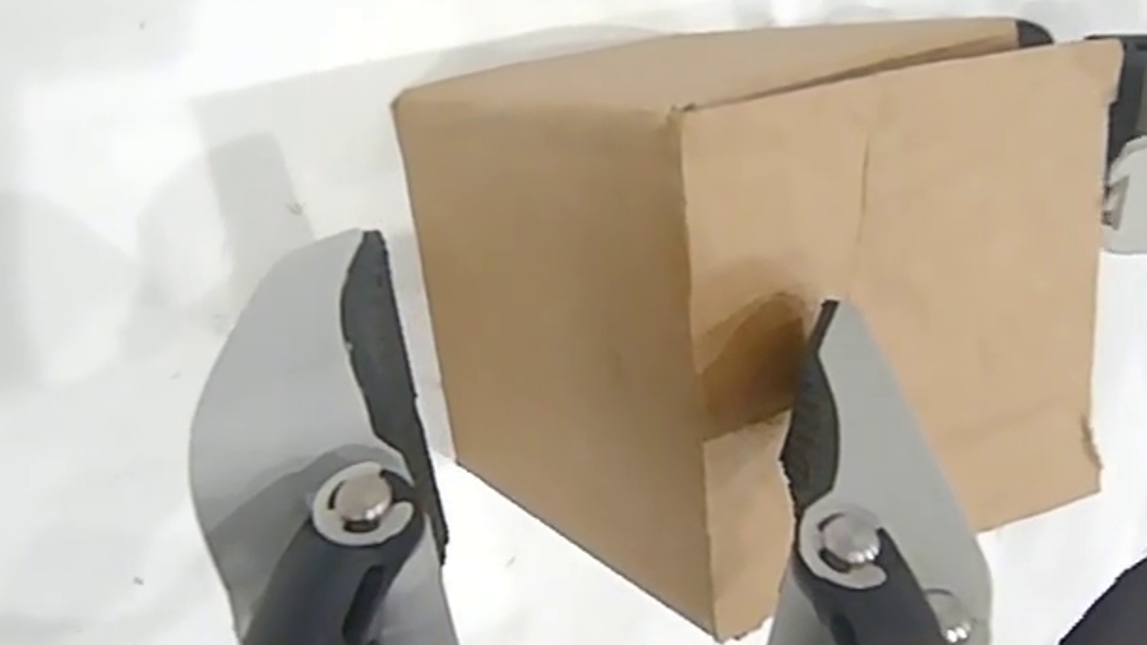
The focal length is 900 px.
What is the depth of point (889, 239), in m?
0.136
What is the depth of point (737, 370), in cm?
13.0
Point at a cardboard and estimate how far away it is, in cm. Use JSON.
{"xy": [636, 227], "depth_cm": 12.6}
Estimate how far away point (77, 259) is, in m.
0.143
